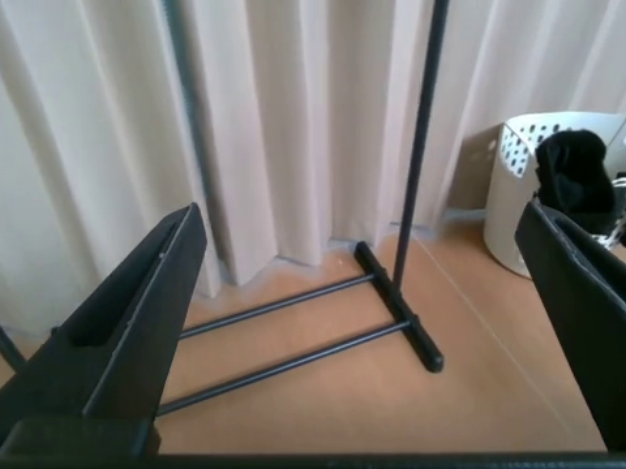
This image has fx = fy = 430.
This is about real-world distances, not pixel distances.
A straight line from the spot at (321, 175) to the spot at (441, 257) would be 44 centimetres long.
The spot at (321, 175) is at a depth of 100 centimetres.
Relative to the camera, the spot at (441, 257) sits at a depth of 120 centimetres.
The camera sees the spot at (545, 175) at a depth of 86 centimetres.
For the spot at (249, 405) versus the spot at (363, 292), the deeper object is the spot at (363, 292).
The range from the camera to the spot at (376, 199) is 108 centimetres.
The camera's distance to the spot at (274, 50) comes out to 78 centimetres.
